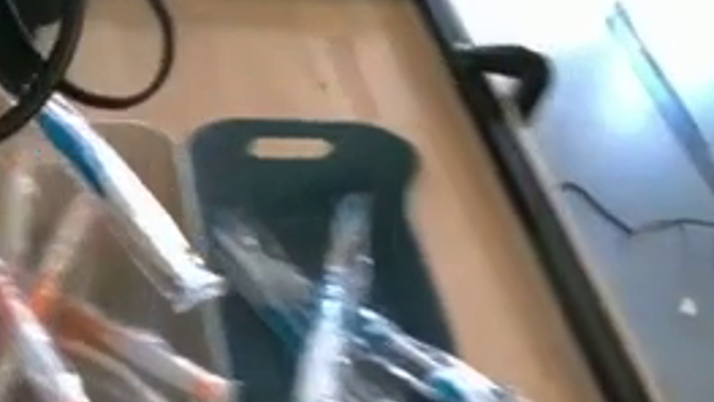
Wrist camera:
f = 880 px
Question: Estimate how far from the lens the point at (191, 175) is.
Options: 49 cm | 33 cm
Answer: 49 cm

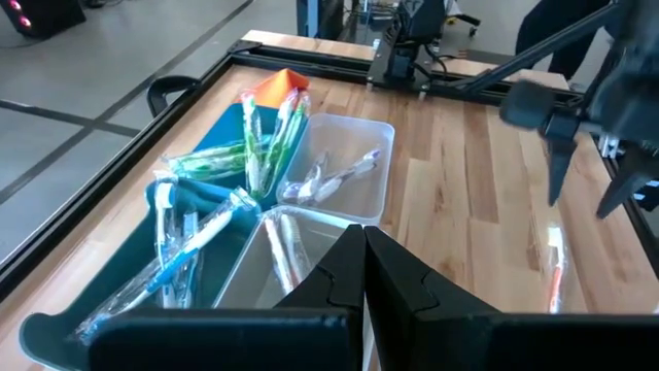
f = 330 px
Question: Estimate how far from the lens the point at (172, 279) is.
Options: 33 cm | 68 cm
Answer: 33 cm

